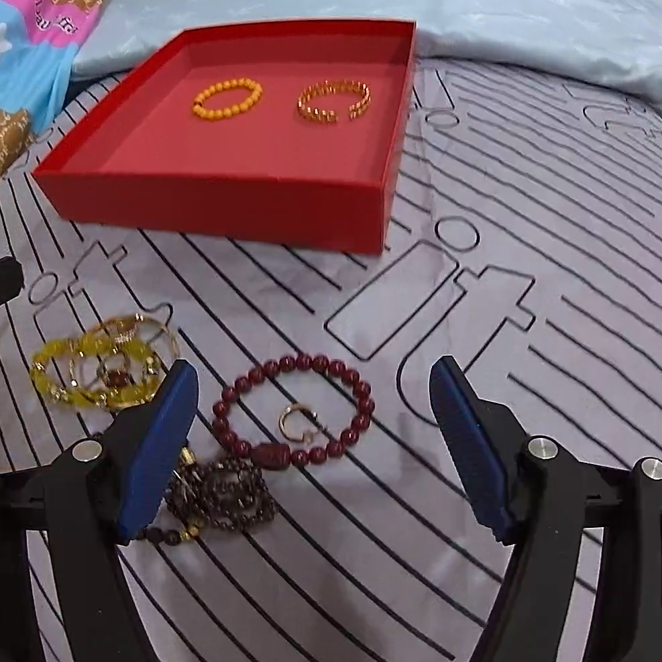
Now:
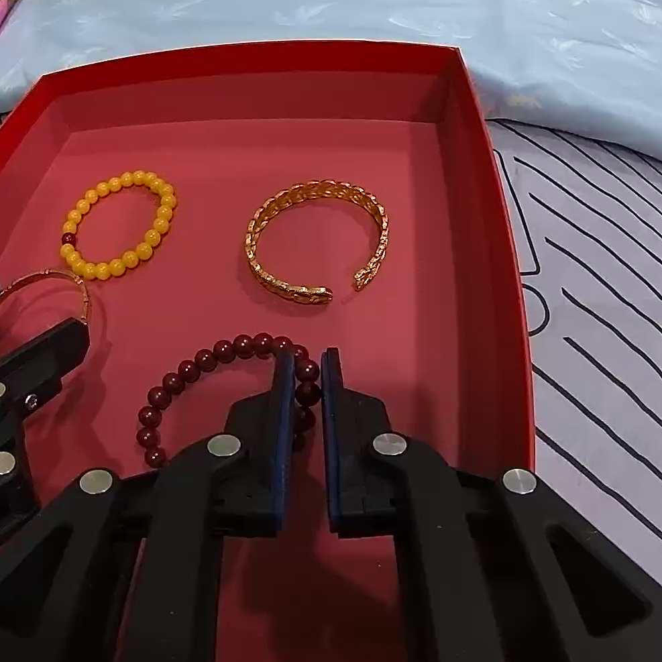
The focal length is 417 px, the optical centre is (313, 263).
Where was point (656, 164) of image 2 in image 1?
[544, 74]
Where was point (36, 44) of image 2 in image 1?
[141, 28]
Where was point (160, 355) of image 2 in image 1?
[255, 142]
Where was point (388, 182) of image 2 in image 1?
[371, 81]
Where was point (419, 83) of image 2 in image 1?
[386, 37]
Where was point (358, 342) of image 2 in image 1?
[357, 130]
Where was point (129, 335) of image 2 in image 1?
[237, 139]
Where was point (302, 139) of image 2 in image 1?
[325, 69]
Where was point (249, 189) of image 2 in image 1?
[298, 87]
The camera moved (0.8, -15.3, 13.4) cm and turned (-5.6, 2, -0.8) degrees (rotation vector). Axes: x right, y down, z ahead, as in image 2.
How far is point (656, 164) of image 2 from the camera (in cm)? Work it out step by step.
Same point in image 1: (544, 74)
Lens distortion: too large to triangulate
Depth by eye ≈ 18.4 cm
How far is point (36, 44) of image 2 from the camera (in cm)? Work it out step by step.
Same point in image 1: (141, 28)
Lens distortion: too large to triangulate
Depth by eye ≈ 25.3 cm
